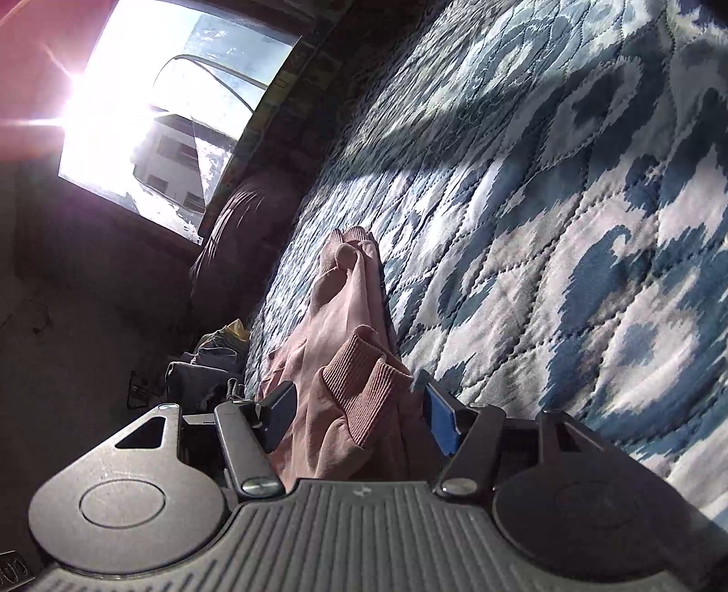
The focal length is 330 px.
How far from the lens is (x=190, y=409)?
1.997 feet

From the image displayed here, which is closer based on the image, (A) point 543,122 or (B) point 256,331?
(A) point 543,122

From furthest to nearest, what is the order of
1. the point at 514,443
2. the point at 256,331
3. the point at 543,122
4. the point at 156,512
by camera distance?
1. the point at 256,331
2. the point at 543,122
3. the point at 514,443
4. the point at 156,512

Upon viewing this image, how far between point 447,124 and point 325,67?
144.9 cm

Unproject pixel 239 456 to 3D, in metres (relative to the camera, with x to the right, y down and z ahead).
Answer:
(-0.026, 0.032, 0.066)

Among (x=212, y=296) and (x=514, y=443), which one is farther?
(x=212, y=296)

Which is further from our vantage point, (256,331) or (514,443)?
(256,331)

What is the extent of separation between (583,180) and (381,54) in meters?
1.642

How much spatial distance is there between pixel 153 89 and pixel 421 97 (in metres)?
1.754

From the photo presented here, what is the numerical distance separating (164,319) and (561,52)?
2502 millimetres

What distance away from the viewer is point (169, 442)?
0.065 meters

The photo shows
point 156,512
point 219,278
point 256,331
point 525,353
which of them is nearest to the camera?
point 156,512

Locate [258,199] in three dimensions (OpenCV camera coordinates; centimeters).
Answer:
(-40.4, -43.4, 127.6)

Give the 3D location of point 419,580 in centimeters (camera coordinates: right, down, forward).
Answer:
(0.9, 3.9, 3.6)

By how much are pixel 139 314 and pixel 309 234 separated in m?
2.008

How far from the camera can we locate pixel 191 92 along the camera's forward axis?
1.345m

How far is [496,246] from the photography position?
0.501ft

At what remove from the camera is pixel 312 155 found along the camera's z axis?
1601 millimetres

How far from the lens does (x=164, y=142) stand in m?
1.499

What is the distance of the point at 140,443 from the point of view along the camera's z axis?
65mm

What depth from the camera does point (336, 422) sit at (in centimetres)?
14.2

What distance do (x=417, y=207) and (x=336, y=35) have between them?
5.084 feet

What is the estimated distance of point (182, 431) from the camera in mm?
72
